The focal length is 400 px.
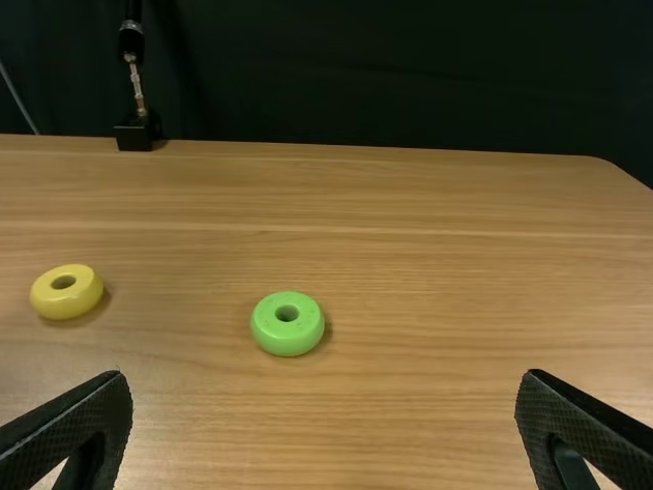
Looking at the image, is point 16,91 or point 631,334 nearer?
point 631,334

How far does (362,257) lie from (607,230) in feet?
0.942

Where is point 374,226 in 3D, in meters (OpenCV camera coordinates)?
(0.050, -0.020, 0.425)

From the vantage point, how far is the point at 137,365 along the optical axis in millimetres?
268

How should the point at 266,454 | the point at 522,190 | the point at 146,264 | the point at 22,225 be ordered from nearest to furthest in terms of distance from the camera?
the point at 266,454, the point at 146,264, the point at 22,225, the point at 522,190

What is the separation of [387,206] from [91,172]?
1.202 ft

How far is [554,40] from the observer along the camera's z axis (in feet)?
1.914

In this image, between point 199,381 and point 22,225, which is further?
point 22,225

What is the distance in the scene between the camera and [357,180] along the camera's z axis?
1.665 feet

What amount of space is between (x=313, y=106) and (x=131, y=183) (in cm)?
31.0

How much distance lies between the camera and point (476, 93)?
627 mm

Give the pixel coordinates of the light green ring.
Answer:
(287, 341)

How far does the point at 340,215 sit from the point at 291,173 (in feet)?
0.378

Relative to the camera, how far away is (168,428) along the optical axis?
0.766 feet

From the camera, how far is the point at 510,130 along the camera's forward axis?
0.657 meters

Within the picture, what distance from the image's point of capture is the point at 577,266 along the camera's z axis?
38.7cm

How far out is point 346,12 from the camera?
572 millimetres

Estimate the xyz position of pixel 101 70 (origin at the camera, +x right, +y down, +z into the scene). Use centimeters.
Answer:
(-34.3, -26.6, 60.4)
